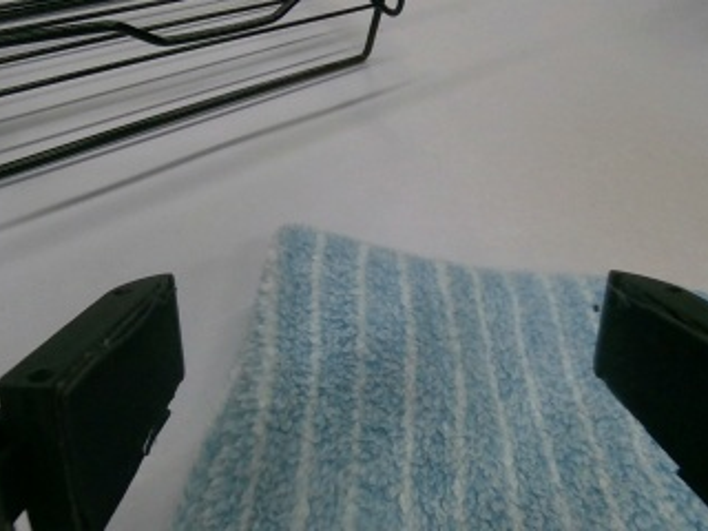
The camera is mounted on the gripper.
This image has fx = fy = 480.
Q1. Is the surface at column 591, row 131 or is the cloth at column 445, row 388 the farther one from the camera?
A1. The surface at column 591, row 131

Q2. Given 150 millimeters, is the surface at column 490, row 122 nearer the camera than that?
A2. No

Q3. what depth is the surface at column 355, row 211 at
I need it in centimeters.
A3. Approx. 19.6 centimeters

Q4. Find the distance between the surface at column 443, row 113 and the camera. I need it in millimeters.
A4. Approx. 248 millimeters

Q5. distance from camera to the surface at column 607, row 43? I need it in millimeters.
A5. Approx. 333 millimeters

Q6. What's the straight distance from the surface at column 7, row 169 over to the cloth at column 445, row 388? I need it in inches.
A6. Approx. 7.0 inches

